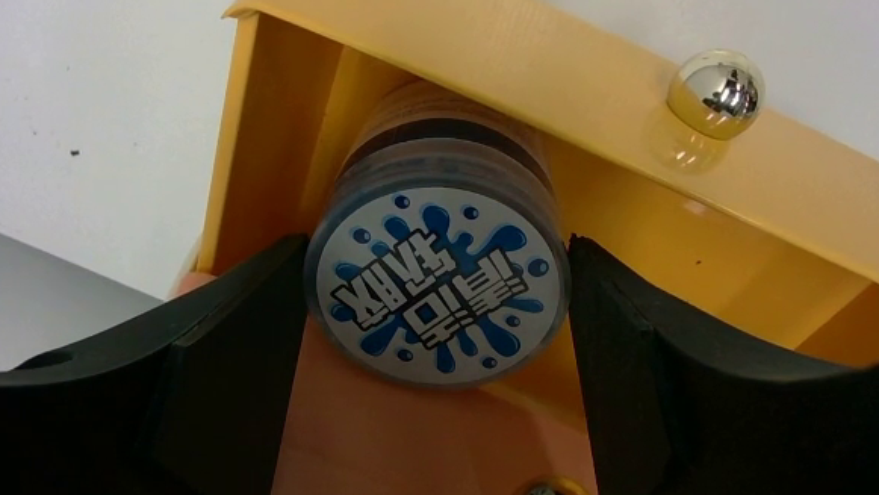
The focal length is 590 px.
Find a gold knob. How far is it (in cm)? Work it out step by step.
Position in the image: (716, 94)
Edge pixels: (680, 66), (756, 117)
Size in pixels = sqrt((756 - 680)^2 + (117 - 66)^2) = 92 px
Real size: about 2.2 cm
Distance = focal length * real size / size in pixels = 590 * 2.2 / 92 = 14.1 cm
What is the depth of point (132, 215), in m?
0.398
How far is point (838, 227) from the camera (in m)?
0.137
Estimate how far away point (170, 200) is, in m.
0.386
